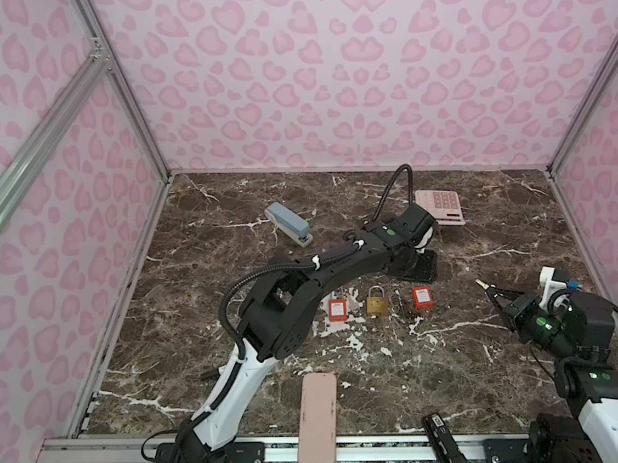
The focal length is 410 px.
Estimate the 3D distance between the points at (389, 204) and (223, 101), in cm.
52.5
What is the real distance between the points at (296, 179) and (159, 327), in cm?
53.5
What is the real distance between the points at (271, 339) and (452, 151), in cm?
86.1
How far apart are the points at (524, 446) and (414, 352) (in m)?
0.255
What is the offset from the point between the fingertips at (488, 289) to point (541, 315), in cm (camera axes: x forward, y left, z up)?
-10.4, -5.3, -2.4
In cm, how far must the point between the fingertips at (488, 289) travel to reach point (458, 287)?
17.5
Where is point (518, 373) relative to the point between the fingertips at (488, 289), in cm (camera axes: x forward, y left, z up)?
4.5, -7.9, -18.4
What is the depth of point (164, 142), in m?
1.189
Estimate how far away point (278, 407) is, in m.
0.817
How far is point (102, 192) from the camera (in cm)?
98.5
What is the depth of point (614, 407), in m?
0.550
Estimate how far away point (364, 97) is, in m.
1.082
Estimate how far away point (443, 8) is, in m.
0.912
